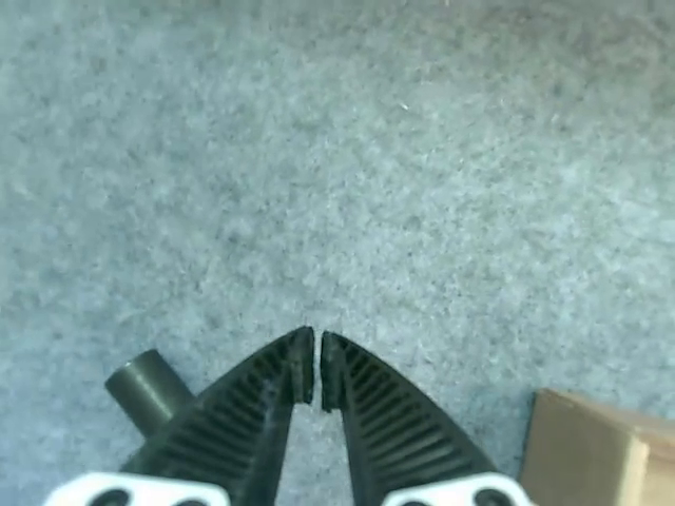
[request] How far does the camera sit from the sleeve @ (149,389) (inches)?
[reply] Maybe 6 inches.
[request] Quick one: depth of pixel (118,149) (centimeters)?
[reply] I'd say 17 centimeters.
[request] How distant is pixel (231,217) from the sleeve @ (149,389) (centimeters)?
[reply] They're about 6 centimeters apart.
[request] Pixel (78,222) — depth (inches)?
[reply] Somewhere near 6 inches.
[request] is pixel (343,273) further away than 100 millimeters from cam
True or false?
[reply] True
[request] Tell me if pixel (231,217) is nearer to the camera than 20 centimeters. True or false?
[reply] True
